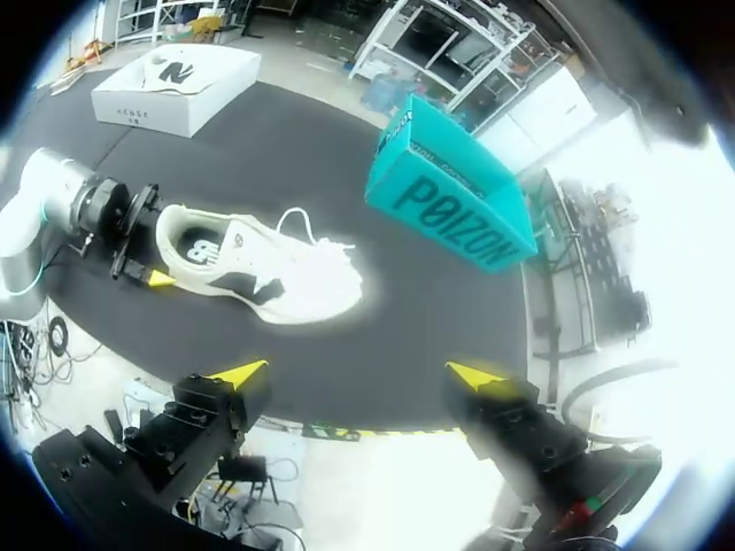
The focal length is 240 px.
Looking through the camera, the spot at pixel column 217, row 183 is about 0.343 metres away.
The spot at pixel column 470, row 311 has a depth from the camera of 0.513 metres.
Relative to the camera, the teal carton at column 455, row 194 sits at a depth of 0.392 metres.
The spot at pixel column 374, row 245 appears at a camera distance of 0.446 metres.
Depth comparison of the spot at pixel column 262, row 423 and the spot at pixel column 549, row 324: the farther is the spot at pixel column 549, row 324.
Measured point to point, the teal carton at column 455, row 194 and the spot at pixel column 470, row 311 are 0.269 metres apart.
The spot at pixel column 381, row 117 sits 2.038 metres from the camera.
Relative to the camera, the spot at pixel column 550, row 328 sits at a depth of 2.121 metres.
